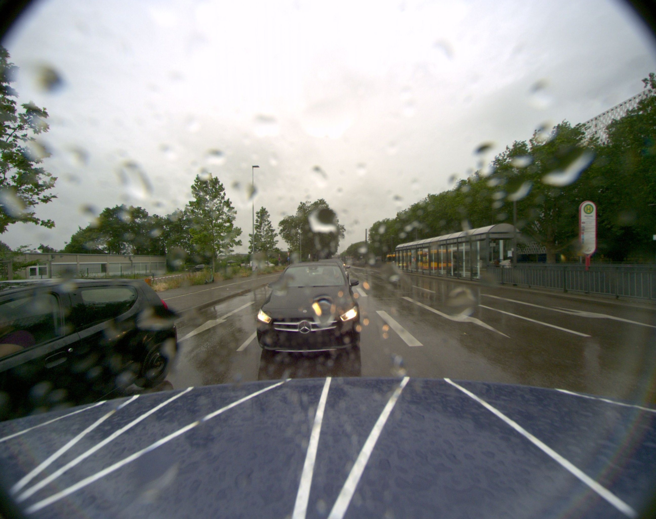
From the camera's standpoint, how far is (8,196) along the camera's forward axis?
6774mm

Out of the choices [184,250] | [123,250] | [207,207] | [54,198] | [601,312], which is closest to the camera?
[601,312]

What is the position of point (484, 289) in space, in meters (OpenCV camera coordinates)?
(7.58, 1.35, 11.30)

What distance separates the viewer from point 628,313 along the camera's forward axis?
593cm

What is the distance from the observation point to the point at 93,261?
3826 cm

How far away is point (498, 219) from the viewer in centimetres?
4116

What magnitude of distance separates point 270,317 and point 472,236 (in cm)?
1347

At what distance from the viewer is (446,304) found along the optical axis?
26.4 feet

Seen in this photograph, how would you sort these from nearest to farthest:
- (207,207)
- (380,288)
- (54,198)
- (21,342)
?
(21,342) < (54,198) < (380,288) < (207,207)

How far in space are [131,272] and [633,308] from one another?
61.6 meters

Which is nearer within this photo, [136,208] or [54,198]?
[54,198]

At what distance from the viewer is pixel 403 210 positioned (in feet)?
223

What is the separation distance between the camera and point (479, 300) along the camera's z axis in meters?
8.52

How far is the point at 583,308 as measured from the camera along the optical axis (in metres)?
6.88

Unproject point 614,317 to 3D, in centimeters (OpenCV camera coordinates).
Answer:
(747, 146, 604)

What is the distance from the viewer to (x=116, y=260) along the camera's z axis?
139ft

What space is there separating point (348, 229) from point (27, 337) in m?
62.3

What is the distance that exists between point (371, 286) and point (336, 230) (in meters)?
50.9

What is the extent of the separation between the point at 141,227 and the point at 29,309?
7463cm

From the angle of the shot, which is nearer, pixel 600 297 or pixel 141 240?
pixel 600 297

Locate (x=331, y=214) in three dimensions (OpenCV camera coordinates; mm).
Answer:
(739, -12780, 62187)

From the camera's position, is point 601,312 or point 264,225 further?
point 264,225

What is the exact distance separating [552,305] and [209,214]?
66.4 feet
